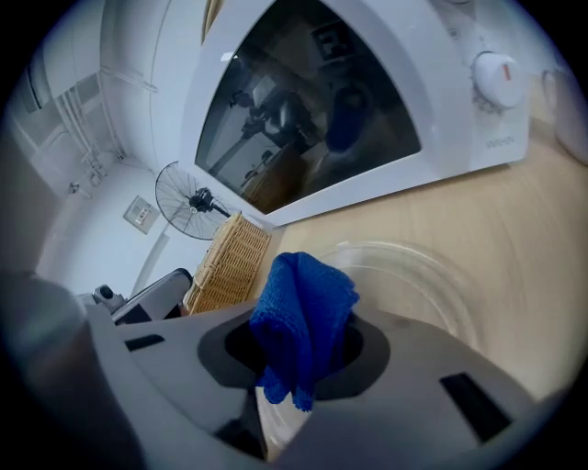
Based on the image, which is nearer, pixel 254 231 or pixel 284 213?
pixel 284 213

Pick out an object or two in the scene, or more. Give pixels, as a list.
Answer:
- glass turntable plate [439,274]
- folded blue cloth [305,318]

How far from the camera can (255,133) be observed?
13.4 centimetres

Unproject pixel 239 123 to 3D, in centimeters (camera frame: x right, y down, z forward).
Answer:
(-6.2, -11.9, 12.6)

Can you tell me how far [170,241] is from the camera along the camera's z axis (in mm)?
2020

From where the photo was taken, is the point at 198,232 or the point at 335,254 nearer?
the point at 335,254

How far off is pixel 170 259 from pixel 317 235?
2.92 m

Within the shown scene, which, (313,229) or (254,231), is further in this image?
(254,231)

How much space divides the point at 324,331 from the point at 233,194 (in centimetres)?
26.0

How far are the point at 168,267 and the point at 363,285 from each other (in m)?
3.01

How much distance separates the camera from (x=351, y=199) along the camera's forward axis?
17.2 cm

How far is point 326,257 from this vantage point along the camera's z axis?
0.600 feet

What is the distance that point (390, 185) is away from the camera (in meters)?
0.13

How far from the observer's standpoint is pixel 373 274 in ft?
0.41

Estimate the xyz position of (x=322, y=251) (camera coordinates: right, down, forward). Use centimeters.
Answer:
(3.9, 2.9, 19.3)

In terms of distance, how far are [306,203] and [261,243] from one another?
161 millimetres

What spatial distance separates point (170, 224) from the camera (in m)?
2.04

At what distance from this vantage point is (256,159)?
16.7 centimetres
